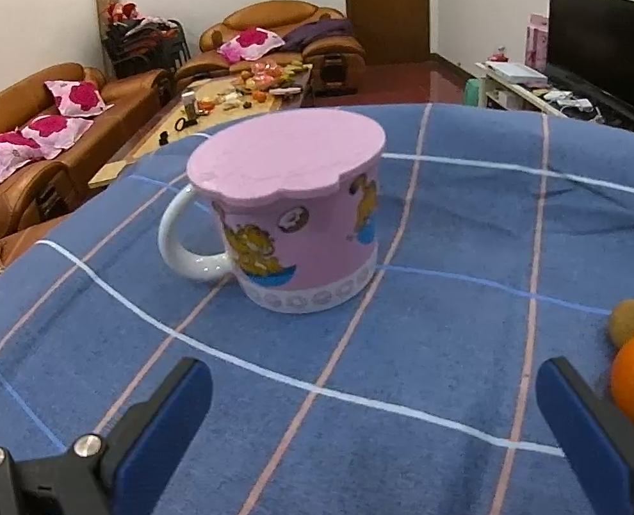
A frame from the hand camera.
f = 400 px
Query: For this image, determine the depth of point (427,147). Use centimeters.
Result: 26.2 centimeters.
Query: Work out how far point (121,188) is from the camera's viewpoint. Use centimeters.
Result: 28.9 centimeters.
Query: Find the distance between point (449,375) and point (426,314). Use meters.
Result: 0.040 meters.
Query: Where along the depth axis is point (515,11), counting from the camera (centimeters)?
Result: 199.2 centimeters.
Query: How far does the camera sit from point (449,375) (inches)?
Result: 6.4 inches.
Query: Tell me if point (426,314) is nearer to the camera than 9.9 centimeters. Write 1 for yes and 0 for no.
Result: 0
